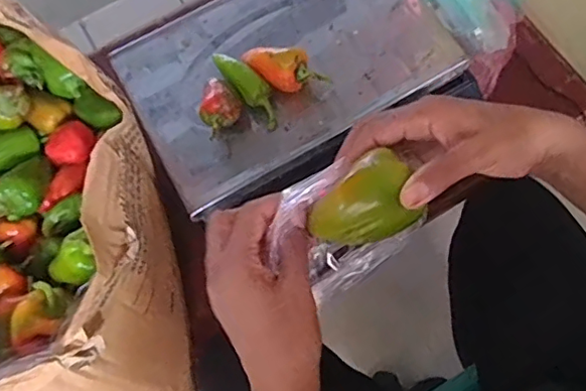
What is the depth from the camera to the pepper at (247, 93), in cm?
59.8
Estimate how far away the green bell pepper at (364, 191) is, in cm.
37.8
